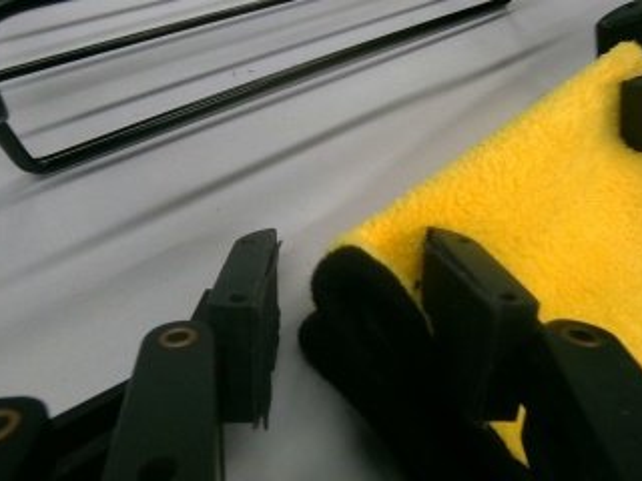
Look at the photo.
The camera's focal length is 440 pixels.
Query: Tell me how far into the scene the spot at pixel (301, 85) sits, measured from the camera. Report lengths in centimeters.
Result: roughly 14.7 centimeters
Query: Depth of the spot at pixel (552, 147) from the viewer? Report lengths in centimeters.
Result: roughly 11.0 centimeters
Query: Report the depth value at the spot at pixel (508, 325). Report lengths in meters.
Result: roughly 0.067 meters
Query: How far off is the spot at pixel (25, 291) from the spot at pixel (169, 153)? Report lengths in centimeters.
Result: roughly 5.2 centimeters
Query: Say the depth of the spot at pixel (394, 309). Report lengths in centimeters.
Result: roughly 8.5 centimeters
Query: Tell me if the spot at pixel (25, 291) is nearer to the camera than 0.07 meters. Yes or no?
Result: no
